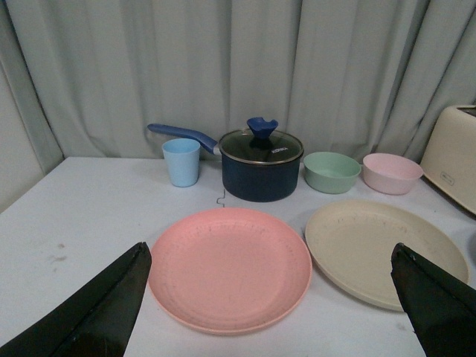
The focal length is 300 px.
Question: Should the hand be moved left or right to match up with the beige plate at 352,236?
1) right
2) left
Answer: 1)

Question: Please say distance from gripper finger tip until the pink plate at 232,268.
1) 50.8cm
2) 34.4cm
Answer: 2)

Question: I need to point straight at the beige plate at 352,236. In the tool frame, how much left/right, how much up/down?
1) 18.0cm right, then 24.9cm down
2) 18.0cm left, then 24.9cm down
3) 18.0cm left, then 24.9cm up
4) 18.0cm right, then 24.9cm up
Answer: 1)

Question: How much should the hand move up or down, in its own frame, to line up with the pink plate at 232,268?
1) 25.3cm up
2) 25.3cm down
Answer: 2)

